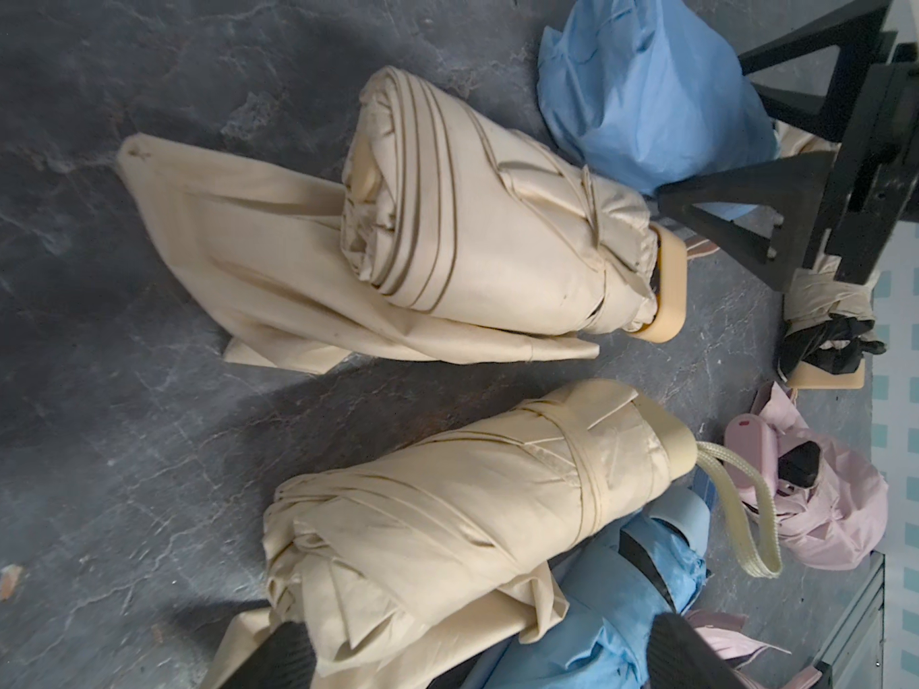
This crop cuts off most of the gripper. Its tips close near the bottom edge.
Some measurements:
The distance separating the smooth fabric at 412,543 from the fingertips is four centimetres.
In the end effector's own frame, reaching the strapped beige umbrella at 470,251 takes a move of zero centimetres to the left, six centimetres up and eight centimetres forward.
